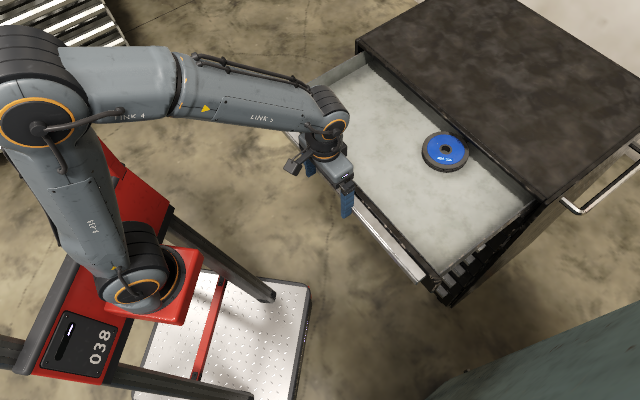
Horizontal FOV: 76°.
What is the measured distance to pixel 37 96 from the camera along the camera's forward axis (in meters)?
0.396

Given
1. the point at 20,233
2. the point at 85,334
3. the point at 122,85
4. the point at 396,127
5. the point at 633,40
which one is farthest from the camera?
the point at 20,233

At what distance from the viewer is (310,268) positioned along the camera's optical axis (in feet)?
6.232

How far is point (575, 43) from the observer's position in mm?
1086

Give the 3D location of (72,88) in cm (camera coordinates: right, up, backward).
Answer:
(-25.2, 11.4, -41.8)

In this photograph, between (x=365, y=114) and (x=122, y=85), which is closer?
(x=122, y=85)

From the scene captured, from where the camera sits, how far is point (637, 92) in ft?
3.271

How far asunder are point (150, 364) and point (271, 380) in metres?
0.468

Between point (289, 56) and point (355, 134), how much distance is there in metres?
1.672

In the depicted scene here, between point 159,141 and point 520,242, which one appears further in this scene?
point 159,141

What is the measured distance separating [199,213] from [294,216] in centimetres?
48.3

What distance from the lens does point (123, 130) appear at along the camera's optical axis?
2.354m

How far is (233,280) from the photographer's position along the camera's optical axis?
1416mm

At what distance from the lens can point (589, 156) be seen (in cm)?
91.9

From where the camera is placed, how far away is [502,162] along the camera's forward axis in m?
0.927

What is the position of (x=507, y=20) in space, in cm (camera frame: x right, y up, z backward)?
(52.1, 49.9, -114.1)

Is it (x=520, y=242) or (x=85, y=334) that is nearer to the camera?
(x=85, y=334)

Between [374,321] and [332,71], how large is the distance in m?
1.103

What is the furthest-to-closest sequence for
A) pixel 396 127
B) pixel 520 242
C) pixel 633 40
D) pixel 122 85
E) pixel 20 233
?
pixel 20 233 → pixel 633 40 → pixel 520 242 → pixel 396 127 → pixel 122 85

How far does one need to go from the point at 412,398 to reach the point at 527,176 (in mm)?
1106

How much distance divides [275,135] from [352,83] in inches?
45.53

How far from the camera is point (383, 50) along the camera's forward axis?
1112 millimetres

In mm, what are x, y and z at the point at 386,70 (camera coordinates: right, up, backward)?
(193, 375, -1189)
